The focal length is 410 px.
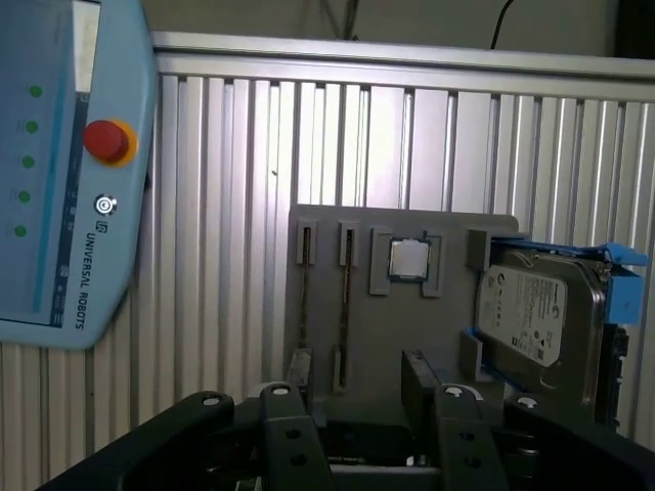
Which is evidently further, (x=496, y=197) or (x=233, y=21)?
(x=233, y=21)

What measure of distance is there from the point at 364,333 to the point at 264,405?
266mm

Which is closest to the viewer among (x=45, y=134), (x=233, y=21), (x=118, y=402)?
(x=45, y=134)

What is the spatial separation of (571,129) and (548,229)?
9.4 centimetres

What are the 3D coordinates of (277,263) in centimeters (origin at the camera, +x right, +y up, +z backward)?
(-4.5, -1.2, -36.4)

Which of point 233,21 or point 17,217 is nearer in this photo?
point 17,217

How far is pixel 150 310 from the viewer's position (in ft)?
1.19

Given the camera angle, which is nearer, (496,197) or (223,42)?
(223,42)

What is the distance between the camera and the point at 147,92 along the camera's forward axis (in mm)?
319

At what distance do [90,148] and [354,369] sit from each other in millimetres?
280

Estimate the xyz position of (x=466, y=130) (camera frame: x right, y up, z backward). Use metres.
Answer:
(0.124, 0.108, -0.363)

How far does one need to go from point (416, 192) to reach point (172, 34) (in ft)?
0.82

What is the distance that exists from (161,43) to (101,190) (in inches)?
5.34

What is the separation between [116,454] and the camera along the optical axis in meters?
0.08

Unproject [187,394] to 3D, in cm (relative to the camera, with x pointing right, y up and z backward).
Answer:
(-12.6, -12.9, -36.2)

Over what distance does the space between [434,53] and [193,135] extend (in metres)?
0.22

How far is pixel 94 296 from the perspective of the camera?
0.33 m

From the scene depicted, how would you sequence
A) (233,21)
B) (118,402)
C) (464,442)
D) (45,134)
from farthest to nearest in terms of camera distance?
(233,21) > (118,402) > (45,134) > (464,442)

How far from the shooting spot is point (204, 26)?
0.42m

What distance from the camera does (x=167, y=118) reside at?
0.35 meters

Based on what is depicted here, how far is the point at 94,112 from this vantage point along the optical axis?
12.39 inches

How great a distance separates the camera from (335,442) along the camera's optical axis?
1.033 ft

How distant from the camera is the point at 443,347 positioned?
0.37 m
